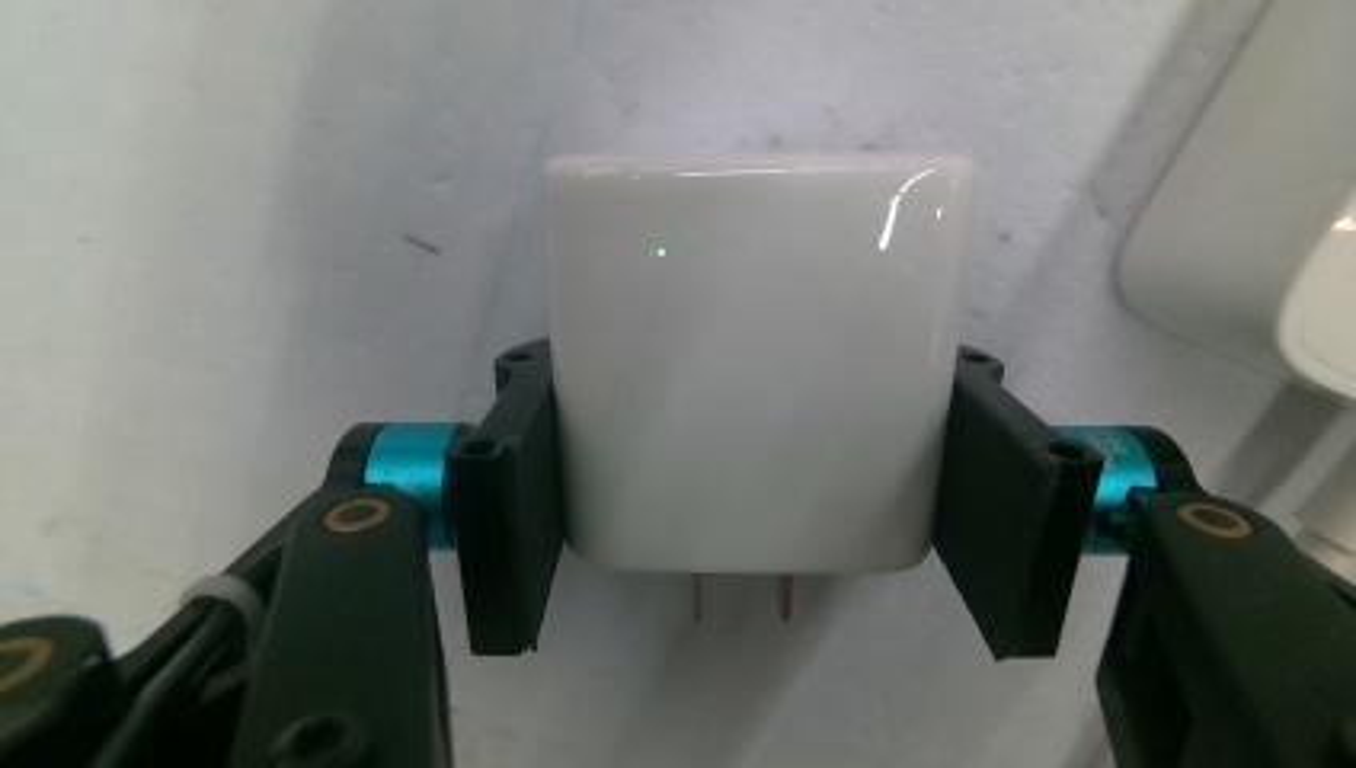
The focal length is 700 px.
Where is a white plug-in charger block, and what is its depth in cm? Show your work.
Position in the image: (756, 273)
Edges: (761, 158), (761, 571)
Size in pixels = 571 − 158 = 413 px
Actual size ≈ 4.5 cm
Depth = focal length × actual size / size in pixels = 700 × 4.5 / 413 = 7.6 cm
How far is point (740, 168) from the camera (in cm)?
6.7
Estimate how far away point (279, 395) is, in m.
0.105
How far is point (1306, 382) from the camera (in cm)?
7.2
